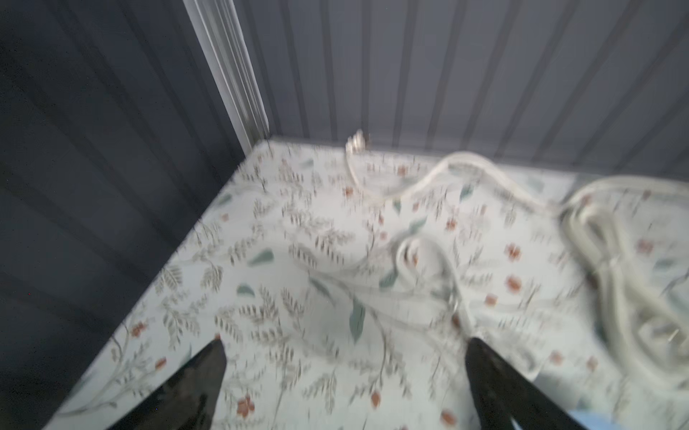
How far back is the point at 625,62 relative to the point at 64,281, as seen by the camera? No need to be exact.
57 mm.

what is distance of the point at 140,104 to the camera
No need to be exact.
276 mm.

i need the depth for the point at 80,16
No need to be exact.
217 mm.

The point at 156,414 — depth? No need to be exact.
62 mm.

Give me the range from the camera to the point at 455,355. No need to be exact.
216 mm.

